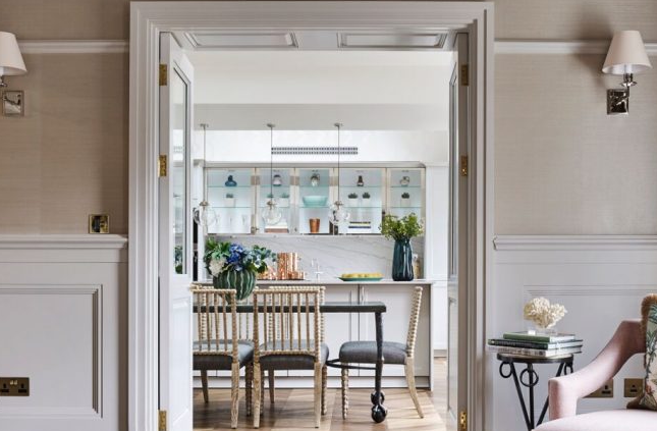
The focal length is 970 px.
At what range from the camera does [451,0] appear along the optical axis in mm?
4186

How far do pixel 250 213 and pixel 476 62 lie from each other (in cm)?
657

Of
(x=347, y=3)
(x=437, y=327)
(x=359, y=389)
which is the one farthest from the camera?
(x=437, y=327)

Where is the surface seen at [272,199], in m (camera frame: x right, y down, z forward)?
(-0.61, -0.18, 10.52)

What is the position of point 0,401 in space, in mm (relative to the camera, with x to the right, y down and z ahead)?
(-1421, 808, 4181)

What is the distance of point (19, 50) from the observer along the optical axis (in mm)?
4179

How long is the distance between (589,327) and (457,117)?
1.10 meters

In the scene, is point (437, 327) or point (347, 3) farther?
point (437, 327)

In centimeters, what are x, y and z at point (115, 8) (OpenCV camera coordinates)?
(-93, -91, 422)

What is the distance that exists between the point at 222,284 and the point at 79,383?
7.38ft

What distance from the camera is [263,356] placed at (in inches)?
236

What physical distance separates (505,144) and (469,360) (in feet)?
3.12

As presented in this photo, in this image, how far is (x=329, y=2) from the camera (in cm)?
414

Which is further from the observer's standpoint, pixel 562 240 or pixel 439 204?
pixel 439 204

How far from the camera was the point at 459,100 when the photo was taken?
14.3 ft

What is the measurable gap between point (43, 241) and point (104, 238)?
267mm

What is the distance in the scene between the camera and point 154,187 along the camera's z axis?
13.7 feet

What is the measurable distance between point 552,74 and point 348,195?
21.1 ft

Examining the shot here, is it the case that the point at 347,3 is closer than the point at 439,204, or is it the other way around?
the point at 347,3

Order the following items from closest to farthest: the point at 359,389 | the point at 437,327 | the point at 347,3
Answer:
1. the point at 347,3
2. the point at 359,389
3. the point at 437,327

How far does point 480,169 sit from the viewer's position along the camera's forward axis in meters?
4.16

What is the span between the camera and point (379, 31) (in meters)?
4.24

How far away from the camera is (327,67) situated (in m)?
8.99
